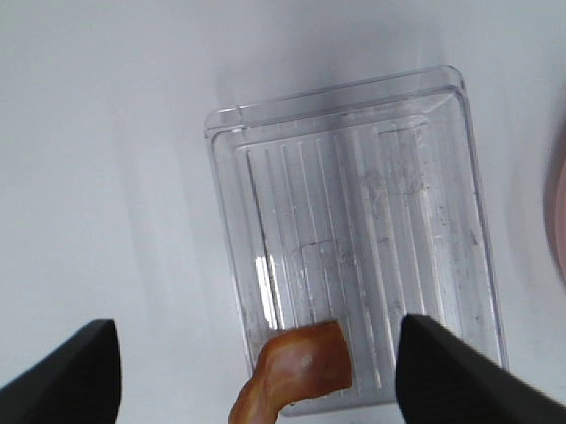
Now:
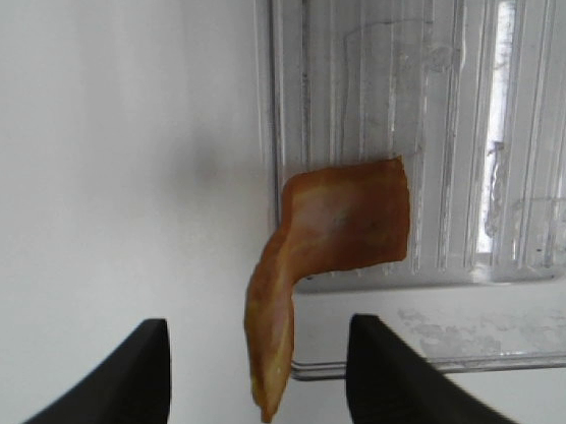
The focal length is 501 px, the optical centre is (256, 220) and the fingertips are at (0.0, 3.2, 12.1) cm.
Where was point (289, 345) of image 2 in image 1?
out of view
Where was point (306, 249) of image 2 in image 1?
[285, 385]
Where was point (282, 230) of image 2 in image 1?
[256, 377]
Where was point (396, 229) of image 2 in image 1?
[342, 367]
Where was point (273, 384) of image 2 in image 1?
out of view
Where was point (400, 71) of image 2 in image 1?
[327, 269]
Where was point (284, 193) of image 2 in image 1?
[261, 351]
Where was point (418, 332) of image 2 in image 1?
out of view
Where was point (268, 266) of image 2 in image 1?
[239, 403]
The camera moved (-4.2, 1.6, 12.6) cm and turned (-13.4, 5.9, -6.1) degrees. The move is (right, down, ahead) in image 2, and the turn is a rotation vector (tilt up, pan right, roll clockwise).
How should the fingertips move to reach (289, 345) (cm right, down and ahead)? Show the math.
Match in image 1: out of view, so can't triangulate
Depth by eye ~ 14.3 cm
Right of the camera = (x - centre x) * depth / focal length = (289 - 256) * 14.3 / 501 = 0.9 cm
Down from the camera = (y - centre y) * depth / focal length = (345 - 220) * 14.3 / 501 = 3.6 cm
Offset = (right, down, depth) - fingertips = (0.9, 3.6, 14.3) - (0.0, 3.2, 12.1) = (0.9, 0.4, 2.2) cm
Would the fingertips close on that exact spot? no
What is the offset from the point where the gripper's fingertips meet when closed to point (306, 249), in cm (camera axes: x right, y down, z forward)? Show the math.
Match in image 1: (285, 385)
Lens distortion: small
Corrected for the turn = (285, 385) rotated by (13.4, -5.9, 6.1) degrees = (222, 262)
Shift in x = 222 - 306 = -84 px
Pixels from centre = 222 - 256 = -34 px
Depth = (focal length * move right - pixels from centre * move ahead) / shift = (501 * (-4.2) - (-34) * 12.6) / (-84) = (-2104.2 - (-428.4)) / (-84) = -1675.8 / (-84) = 19.9 cm
Right of the camera = (x - centre x) * depth / focal length = (306 - 256) * 19.9 / 501 = 2.0 cm
Down from the camera = (y - centre y) * depth / focal length = (249 - 220) * 19.9 / 501 = 1.2 cm
Offset = (right, down, depth) - fingertips = (2.0, 1.2, 19.9) - (0.0, 3.2, 12.1) = (2.0, -2.0, 7.8) cm
Would the fingertips close on that exact spot? no
